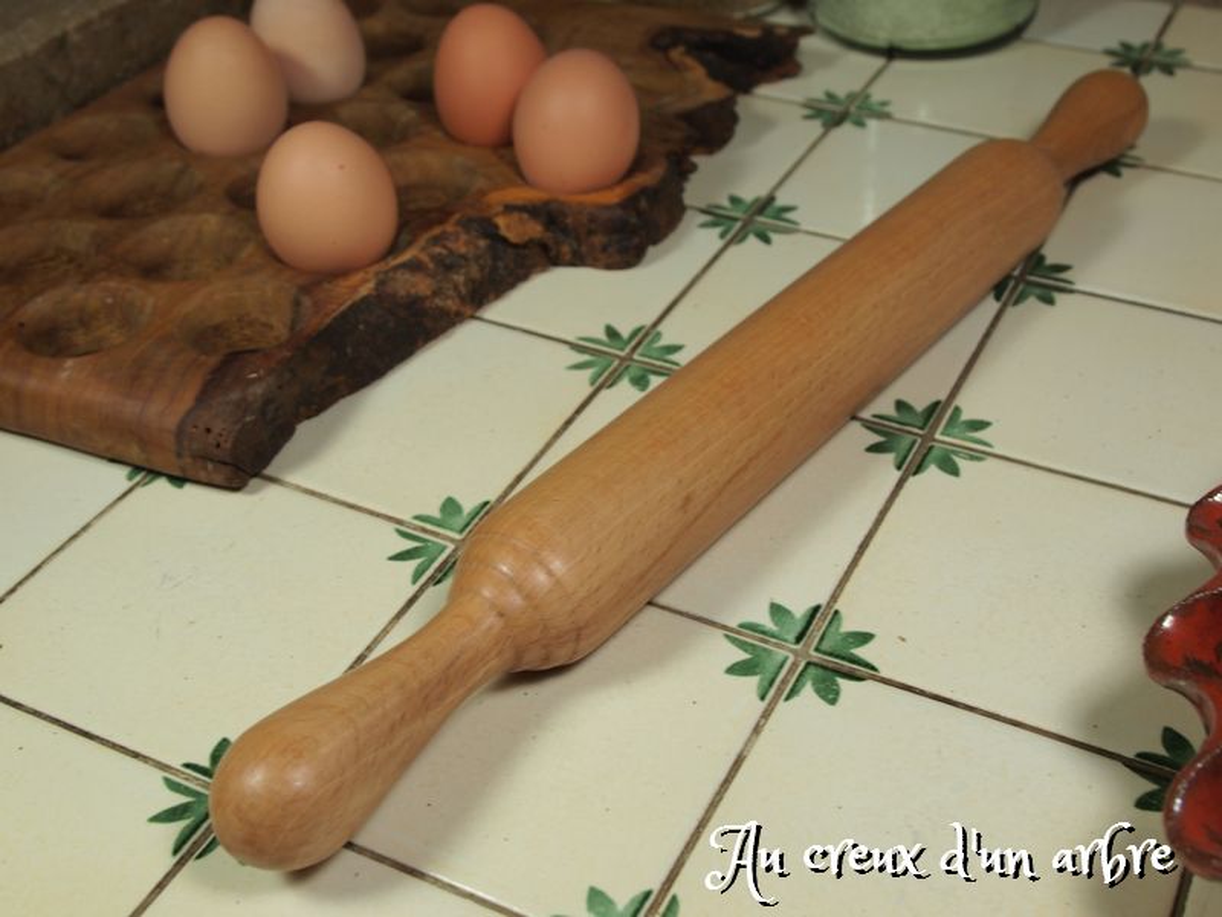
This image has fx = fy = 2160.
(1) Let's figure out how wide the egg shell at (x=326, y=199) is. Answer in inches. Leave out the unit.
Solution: 1.9
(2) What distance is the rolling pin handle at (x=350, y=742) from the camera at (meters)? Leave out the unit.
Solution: 0.557
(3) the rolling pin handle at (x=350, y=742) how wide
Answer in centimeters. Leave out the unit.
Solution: 3.2
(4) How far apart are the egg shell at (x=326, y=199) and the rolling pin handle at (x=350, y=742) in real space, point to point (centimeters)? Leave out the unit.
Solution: 24.9
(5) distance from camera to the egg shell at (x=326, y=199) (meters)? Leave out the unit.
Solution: 0.743
